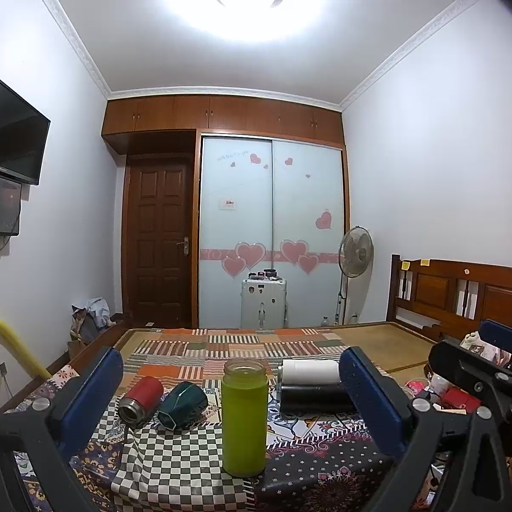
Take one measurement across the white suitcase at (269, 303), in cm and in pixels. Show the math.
True size: about 35.4 cm
Endpoints: (241, 303), (285, 304)
Size in pixels = sqrt((285 - 241)^2 + (304 - 303)^2) = 44 px
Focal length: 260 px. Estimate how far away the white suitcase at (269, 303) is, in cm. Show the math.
Distance from the camera = focal length * true size / size in pixels = 260 * 35.4 / 44 = 209.2 cm
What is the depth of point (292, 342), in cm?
139.5
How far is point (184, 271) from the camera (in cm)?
295.3
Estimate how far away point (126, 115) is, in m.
2.120
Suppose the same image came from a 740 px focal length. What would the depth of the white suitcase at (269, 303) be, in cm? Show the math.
Distance from the camera = focal length * true size / size in pixels = 740 * 35.4 / 44 = 595.4 cm
